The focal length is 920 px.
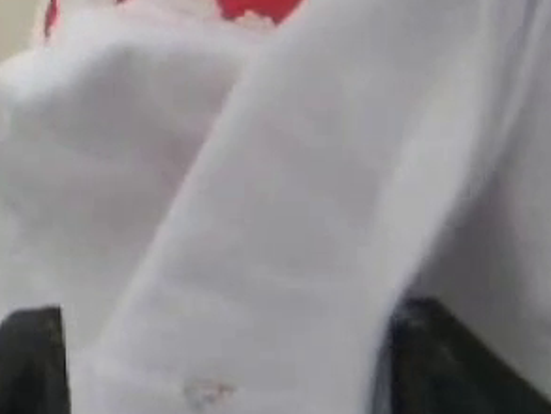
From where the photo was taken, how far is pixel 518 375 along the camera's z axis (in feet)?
0.322

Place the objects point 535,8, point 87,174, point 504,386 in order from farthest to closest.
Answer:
1. point 87,174
2. point 535,8
3. point 504,386

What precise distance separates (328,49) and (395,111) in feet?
0.046

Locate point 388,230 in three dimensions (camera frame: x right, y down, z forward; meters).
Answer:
(0.017, 0.003, 0.142)

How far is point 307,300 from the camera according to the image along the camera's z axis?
0.491 ft

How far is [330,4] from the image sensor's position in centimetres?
14.0

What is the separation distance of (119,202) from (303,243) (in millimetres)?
43

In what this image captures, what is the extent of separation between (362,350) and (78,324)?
6.4cm

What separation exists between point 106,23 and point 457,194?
68 millimetres

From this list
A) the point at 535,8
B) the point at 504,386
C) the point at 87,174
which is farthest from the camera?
the point at 87,174

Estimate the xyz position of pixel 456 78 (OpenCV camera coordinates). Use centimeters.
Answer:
(2.6, -1.9, 13.5)

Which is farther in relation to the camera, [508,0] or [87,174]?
[87,174]

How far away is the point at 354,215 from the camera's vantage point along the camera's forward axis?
0.477ft

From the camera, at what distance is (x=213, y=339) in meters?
0.155

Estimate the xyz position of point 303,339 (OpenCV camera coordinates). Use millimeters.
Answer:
(4, 21, 151)

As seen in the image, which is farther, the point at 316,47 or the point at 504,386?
the point at 316,47

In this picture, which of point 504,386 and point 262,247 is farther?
point 262,247

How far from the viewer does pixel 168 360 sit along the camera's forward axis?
6.19 inches

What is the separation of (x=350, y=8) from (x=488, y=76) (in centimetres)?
2.3

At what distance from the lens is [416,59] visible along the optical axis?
0.137m

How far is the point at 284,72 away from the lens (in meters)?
0.144

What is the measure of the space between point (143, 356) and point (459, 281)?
0.181 ft

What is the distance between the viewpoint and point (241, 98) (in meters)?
0.147
